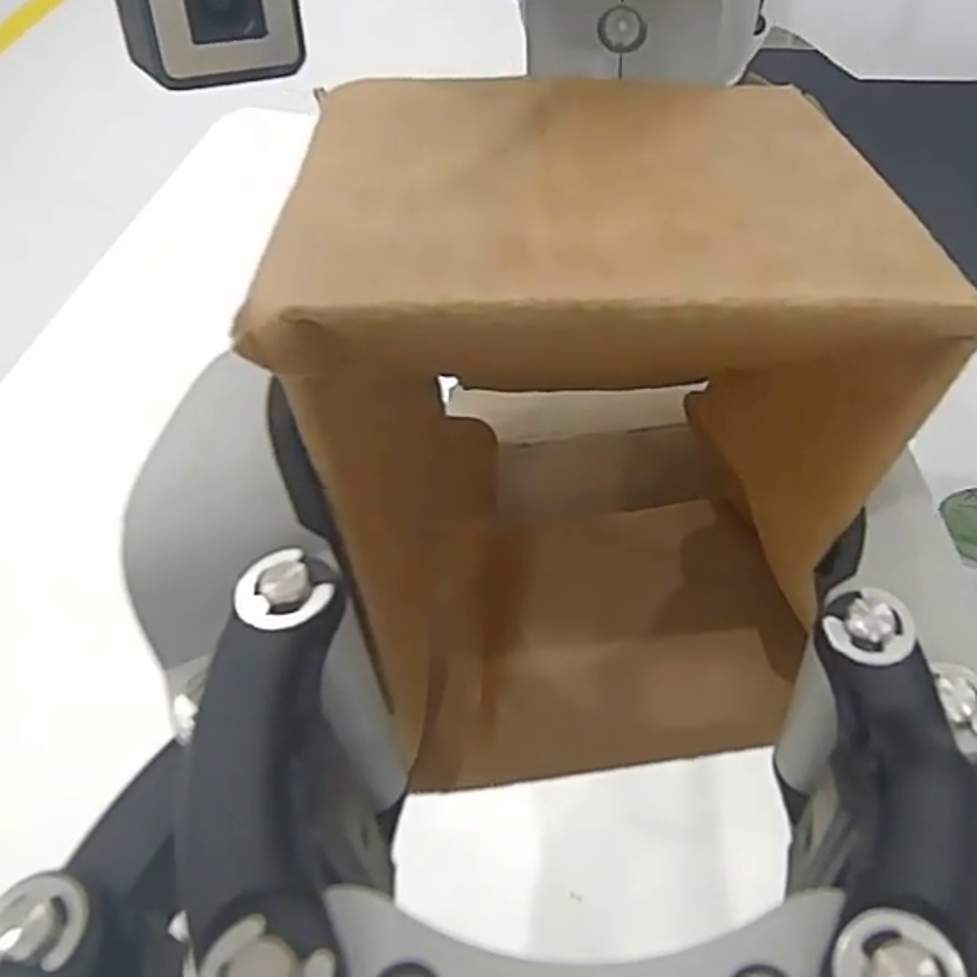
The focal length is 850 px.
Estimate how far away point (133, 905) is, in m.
0.074
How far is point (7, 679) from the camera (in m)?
0.449
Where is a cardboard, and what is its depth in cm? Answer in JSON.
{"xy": [688, 317], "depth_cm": 8.1}
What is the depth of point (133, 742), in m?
0.428
